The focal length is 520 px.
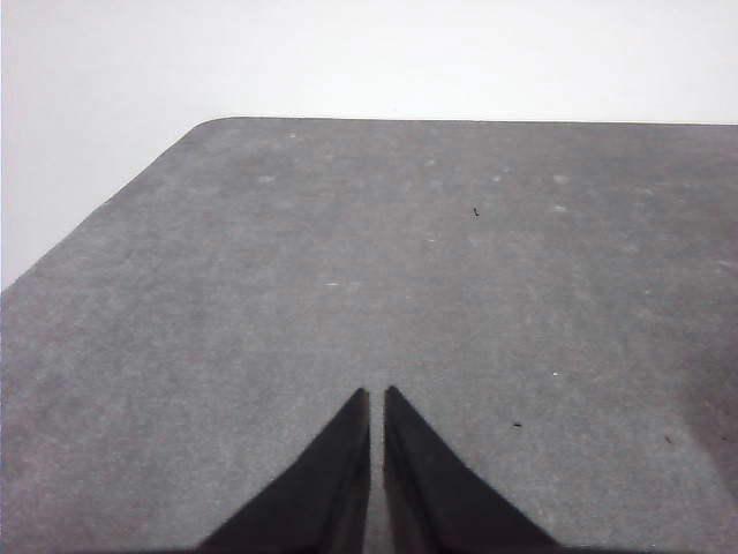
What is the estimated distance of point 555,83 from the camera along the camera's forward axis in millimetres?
675

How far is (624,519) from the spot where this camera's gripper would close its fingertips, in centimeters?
16.4

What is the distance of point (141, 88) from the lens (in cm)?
69.6

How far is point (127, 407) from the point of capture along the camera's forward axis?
280 millimetres

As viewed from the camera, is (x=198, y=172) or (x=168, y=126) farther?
(x=168, y=126)

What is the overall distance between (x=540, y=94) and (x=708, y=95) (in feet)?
0.71

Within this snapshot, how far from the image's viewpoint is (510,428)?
26.7 centimetres

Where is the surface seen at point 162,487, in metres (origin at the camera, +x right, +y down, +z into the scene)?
(-0.098, 0.095, 0.239)

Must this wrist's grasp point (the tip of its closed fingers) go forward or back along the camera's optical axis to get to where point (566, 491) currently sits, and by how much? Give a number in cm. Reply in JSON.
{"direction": "forward", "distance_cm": 11.4}

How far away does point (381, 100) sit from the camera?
693mm

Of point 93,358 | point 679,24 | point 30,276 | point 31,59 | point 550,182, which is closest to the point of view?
point 93,358

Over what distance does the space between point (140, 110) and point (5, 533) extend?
2.022 feet

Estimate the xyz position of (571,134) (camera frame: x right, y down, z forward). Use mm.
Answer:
(243, -180, 659)

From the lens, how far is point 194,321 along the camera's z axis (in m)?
0.34

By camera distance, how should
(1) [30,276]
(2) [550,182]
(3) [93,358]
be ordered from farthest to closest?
(2) [550,182] → (1) [30,276] → (3) [93,358]

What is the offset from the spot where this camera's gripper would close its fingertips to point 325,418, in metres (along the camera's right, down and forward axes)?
(-0.028, 0.044, 0.150)

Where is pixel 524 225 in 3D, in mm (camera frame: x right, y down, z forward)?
(127, -45, 454)

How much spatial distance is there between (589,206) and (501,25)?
29.0 cm

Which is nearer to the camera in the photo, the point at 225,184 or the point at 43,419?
the point at 43,419

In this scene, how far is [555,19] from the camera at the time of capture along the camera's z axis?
0.64 metres

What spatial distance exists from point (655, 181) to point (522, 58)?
0.789 ft

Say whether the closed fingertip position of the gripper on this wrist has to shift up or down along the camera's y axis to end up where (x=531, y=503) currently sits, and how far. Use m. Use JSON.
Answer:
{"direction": "down", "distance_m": 0.070}

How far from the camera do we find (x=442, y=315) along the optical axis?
0.35 metres

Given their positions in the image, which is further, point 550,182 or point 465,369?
point 550,182

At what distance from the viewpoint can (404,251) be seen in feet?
1.37

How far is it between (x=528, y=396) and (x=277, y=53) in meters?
0.56

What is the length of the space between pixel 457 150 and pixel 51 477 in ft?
1.66
